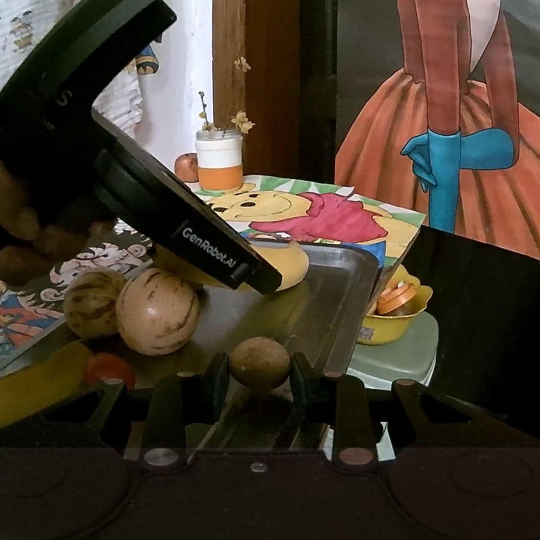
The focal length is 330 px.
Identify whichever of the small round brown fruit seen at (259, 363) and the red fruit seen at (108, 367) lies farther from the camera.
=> The red fruit.
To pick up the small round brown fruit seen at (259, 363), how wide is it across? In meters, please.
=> 0.025 meters.
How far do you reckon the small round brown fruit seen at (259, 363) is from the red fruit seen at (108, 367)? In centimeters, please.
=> 8.5 centimeters.
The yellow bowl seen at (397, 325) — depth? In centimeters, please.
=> 55.4 centimeters.
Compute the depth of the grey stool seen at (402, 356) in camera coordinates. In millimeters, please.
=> 571 millimeters.
